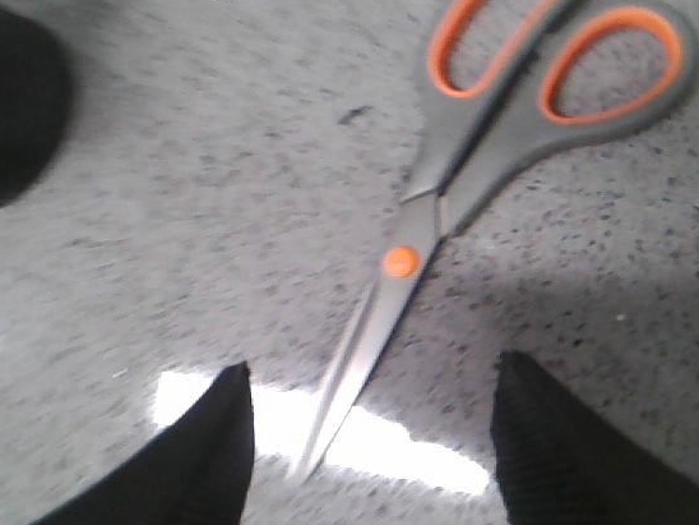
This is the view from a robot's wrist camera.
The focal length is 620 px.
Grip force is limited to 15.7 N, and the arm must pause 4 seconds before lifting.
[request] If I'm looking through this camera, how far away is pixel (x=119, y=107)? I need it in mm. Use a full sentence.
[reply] Looking through the camera, pixel (x=119, y=107) is about 243 mm away.
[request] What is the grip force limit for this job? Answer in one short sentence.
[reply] The grip force limit is 15.7 N.
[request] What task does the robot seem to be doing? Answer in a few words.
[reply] Reaching for the scissors
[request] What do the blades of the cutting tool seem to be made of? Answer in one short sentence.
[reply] They seem to be made of metal.
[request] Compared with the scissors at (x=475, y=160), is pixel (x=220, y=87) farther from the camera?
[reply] yes
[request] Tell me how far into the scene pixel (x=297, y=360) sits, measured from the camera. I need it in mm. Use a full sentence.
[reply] From where the picture was taken, pixel (x=297, y=360) is about 213 mm away.
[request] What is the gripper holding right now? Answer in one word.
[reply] Nothing
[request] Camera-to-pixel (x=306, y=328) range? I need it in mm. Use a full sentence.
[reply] The range from the camera to pixel (x=306, y=328) is 213 mm.
